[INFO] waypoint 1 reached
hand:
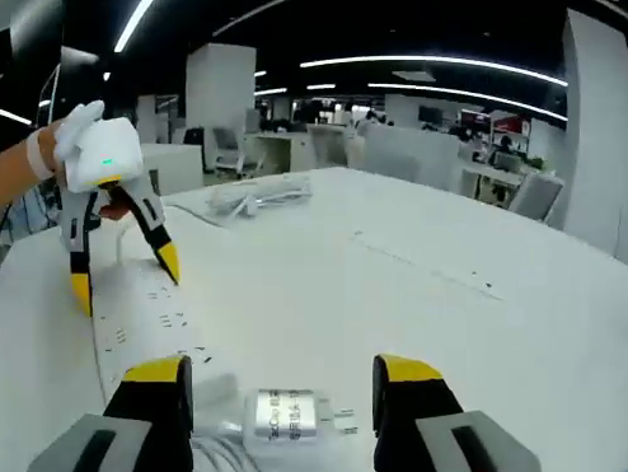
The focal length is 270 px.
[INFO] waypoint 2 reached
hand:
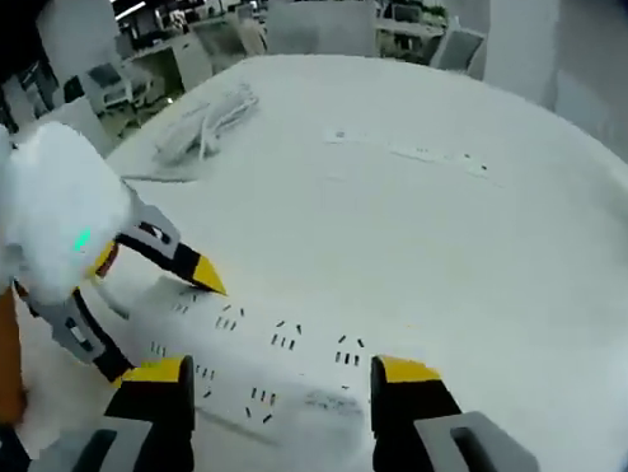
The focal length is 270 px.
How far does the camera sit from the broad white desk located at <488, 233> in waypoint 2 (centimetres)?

26.0 centimetres from the camera.

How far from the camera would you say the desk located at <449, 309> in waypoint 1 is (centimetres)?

That's 25.9 centimetres.

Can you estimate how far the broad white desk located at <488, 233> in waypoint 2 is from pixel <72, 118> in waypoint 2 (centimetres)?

Straight line: 231.1 centimetres.

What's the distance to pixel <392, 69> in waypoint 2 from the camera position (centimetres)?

Depth: 66.4 centimetres.

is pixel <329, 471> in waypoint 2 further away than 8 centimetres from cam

Yes

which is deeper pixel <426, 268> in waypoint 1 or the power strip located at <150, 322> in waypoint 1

Looks like pixel <426, 268> in waypoint 1.

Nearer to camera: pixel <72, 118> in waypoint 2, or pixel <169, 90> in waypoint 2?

It's pixel <72, 118> in waypoint 2.

